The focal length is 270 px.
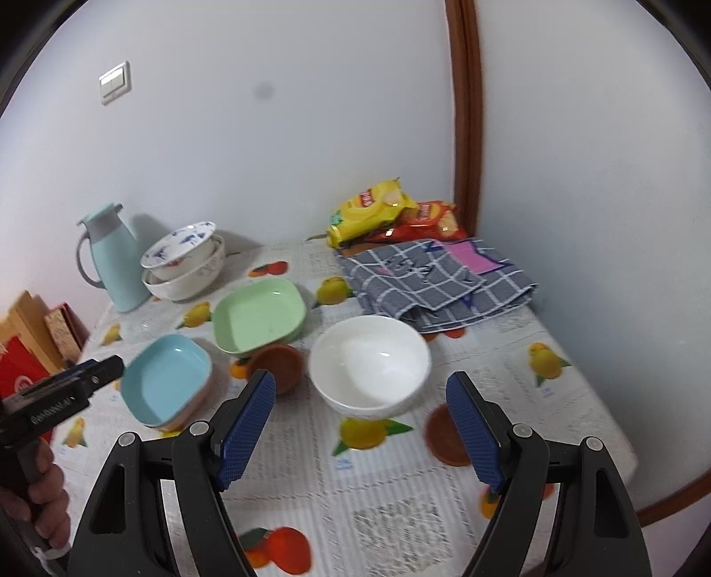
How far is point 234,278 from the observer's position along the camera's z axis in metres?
0.506

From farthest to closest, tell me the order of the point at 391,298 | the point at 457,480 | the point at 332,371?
the point at 391,298, the point at 332,371, the point at 457,480

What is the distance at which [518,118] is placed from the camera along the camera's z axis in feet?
1.271

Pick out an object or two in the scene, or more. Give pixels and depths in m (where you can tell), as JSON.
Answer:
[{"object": "pale blue jug", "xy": [116, 262]}, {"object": "white bowl", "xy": [371, 362], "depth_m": 0.320}]

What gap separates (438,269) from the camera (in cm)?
42.4

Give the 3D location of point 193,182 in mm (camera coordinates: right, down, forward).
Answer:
(-372, -267, 483)

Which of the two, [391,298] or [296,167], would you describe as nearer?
[391,298]

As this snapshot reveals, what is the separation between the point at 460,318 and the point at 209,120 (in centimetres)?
61.2

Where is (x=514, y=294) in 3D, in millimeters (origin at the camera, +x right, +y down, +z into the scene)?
(222, -13, 355)

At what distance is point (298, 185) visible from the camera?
561 millimetres

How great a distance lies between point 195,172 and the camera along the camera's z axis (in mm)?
472

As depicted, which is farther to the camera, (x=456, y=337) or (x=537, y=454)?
(x=456, y=337)

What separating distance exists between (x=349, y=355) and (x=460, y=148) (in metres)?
0.567

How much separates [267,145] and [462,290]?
48.1 centimetres

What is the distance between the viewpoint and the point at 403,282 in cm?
40.3

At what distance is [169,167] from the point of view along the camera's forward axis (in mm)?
441

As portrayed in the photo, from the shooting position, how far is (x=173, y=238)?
50.7cm

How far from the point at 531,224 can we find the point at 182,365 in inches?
26.33
